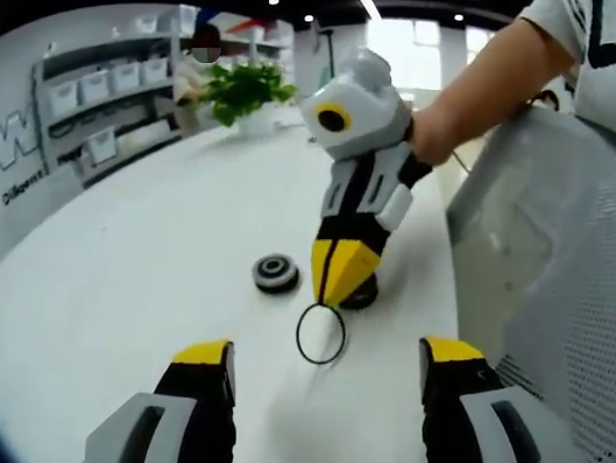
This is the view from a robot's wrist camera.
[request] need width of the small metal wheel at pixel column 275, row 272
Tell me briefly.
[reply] Roughly 1.7 in.
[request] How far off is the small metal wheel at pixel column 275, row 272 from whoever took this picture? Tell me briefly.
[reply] Close to 8.7 in.
